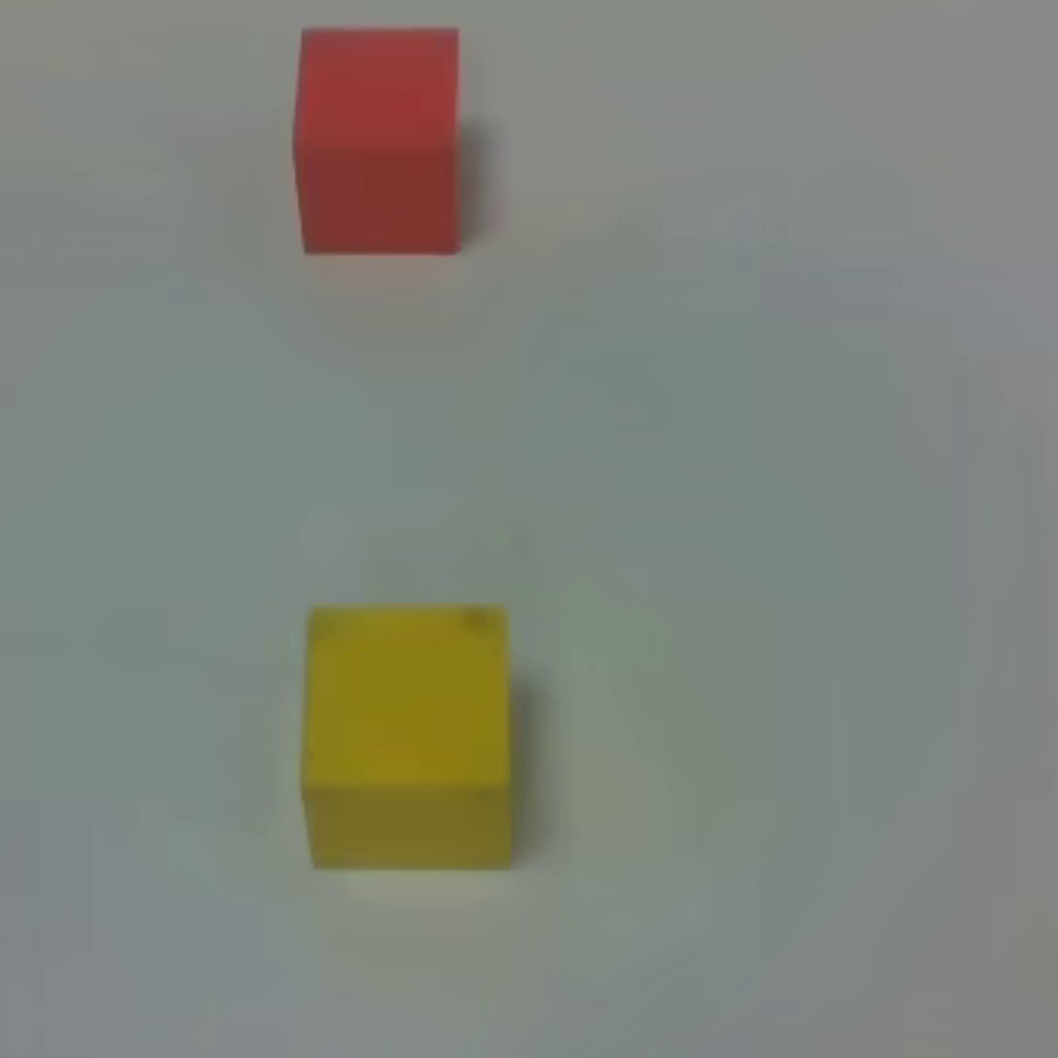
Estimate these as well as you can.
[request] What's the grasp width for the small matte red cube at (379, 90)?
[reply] 38 millimetres
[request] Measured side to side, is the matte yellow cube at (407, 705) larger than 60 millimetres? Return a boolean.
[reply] false
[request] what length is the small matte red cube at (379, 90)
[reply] 54 millimetres
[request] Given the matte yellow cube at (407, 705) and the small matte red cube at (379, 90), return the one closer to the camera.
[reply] the matte yellow cube
